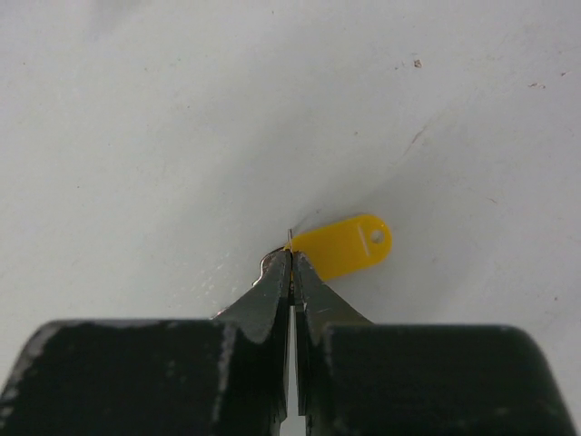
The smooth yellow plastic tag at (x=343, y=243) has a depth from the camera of 156 millimeters.
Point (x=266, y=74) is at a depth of 168 millimeters.
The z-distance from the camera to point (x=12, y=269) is 156 millimeters.
